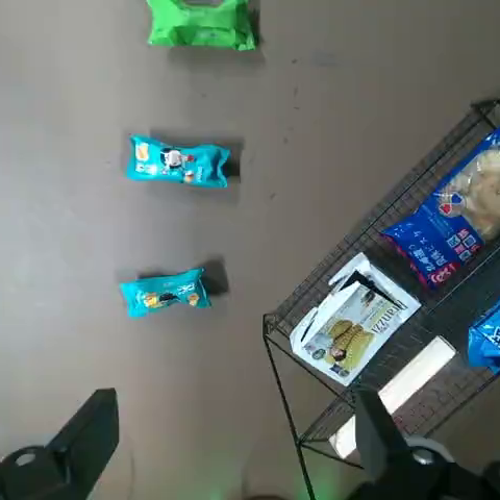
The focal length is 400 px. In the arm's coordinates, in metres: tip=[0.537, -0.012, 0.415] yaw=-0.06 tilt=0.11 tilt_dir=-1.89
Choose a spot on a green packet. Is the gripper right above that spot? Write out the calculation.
Green packet: pixel (222, 25)
Where the gripper would land: (264, 225)
Error right in the image: about -0.047 m
Error up in the image: about 0.241 m
Image right, in the arm's axes = (cos(yaw), sin(yaw)) = (cos(-0.06), sin(-0.06)) = (0.998, -0.060)
Image up, in the arm's axes = (-sin(yaw), cos(yaw)) = (0.060, 0.998)
Move = error right * image right + error up * image up = -0.047 * (0.998, -0.060) + 0.241 * (0.060, 0.998) = (-0.032, 0.243) m
Goal = tip + move = (0.537, -0.012) + (-0.032, 0.243) = (0.505, 0.231) m
Length of the move = sqrt((-0.032)^2 + 0.243^2) = 0.245 m
Lined up (within 0.02 m)? 0.245 >= 0.02, so no
